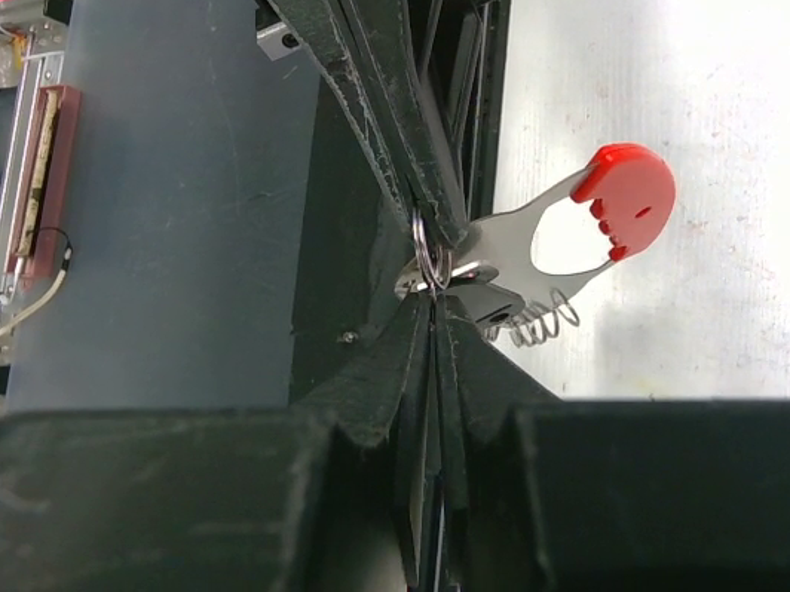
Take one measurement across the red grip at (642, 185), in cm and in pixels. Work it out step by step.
Physical size ≈ 2.5 cm
Edges: (595, 216), (668, 169)
Apparent size = √((668 - 595)² + (216 - 169)²) = 87 px
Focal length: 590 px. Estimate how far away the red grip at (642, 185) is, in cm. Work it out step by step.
Distance from the camera = focal length · physical size / apparent size = 590 · 2.5 / 87 = 17.0 cm
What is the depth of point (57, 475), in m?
0.031
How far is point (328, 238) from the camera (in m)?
0.445
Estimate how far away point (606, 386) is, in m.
0.341
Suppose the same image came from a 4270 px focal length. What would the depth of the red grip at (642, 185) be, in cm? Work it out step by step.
Distance from the camera = focal length · physical size / apparent size = 4270 · 2.5 / 87 = 122.7 cm
